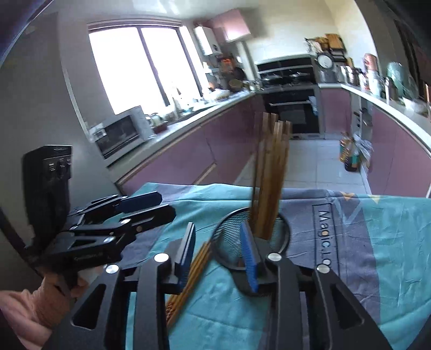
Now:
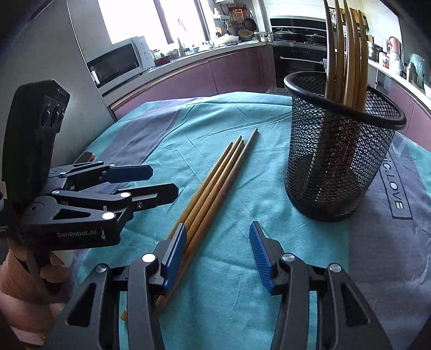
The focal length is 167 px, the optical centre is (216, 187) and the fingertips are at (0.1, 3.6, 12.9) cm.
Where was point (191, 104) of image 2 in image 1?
[180, 199]
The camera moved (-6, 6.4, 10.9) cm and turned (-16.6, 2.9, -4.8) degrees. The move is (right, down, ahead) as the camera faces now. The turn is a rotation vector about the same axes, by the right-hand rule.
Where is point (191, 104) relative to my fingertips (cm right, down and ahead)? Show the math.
Same point in image 1: (180, 199)
Lens distortion: too large to triangulate
Estimated depth ≈ 28.8 cm
Right of the camera ≈ -4.8 cm
Down from the camera ≈ -15.9 cm
From the fingertips = (right, down, depth) − fingertips = (-4.8, -15.9, 28.8) − (0.1, 3.6, 12.9) = (-4.9, -19.5, 15.9) cm
Between the fingers? no
